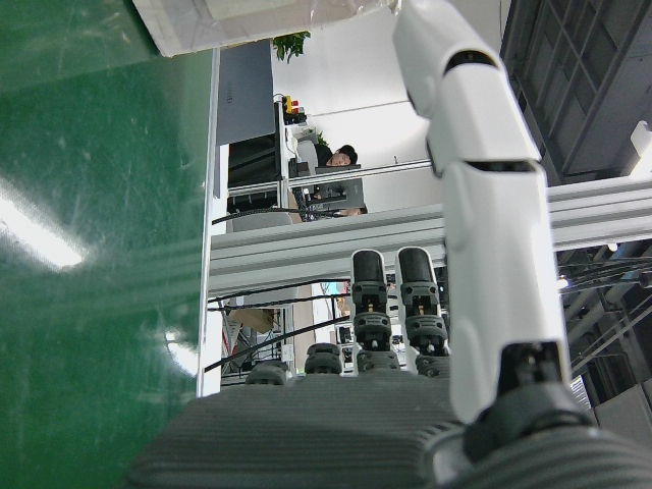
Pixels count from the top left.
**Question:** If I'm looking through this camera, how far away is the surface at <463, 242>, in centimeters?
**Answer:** 9.8

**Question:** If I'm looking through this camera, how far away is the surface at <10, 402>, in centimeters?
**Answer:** 13.8

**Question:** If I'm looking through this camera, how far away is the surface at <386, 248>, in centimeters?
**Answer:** 47.1

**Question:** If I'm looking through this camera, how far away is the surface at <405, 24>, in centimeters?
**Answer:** 12.4

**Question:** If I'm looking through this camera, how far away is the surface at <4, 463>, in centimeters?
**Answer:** 13.3

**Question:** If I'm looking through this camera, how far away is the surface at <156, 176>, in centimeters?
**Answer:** 27.0

